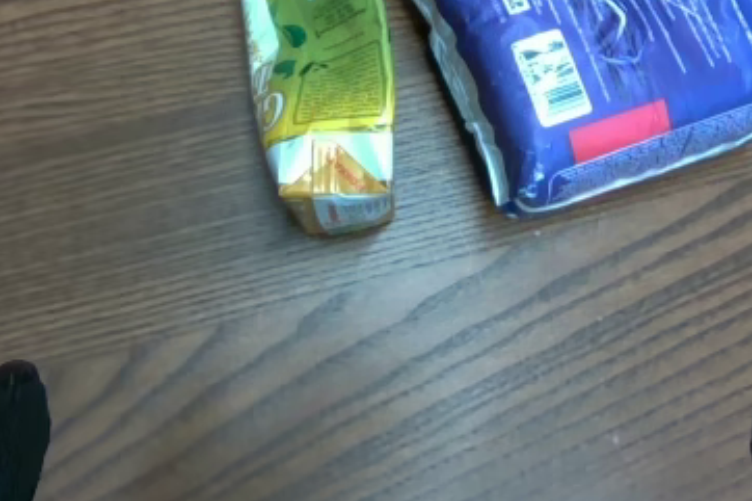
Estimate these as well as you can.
Query: How far away is the white barcode near (545, 59) from the hand's fingertips?
1) 16.7 centimetres 2) 32.1 centimetres
Result: 1
Query: Please give the three-axis offset from the jaws to the green packet.
1) 2.6 centimetres to the right, then 1.4 centimetres up, then 16.8 centimetres forward 2) 2.6 centimetres to the left, then 1.4 centimetres up, then 16.8 centimetres forward
Result: 2
